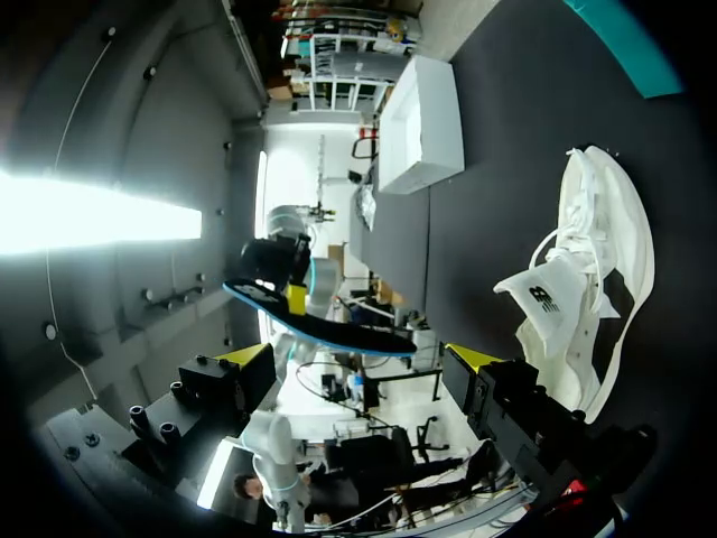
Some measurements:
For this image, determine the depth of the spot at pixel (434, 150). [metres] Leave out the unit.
0.411
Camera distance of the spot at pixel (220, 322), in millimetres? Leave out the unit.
4050
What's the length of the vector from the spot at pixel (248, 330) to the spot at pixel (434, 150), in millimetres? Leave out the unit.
5273
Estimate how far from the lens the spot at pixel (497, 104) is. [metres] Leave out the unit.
0.286
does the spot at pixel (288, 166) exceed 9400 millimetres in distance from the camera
no
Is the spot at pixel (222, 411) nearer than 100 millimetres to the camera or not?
yes
